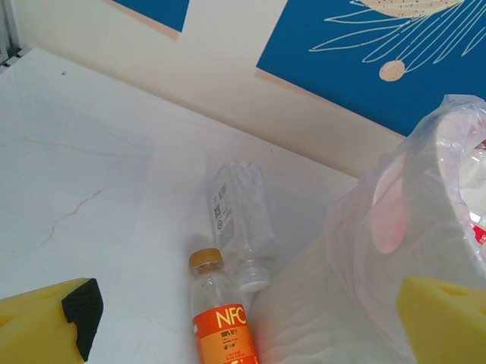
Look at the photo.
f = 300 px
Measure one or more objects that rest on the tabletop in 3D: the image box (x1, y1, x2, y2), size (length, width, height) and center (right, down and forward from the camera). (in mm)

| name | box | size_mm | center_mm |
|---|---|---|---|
| clear plastic bottle | [210, 162, 278, 293] | [159, 51, 82] | [-4, 62, 392] |

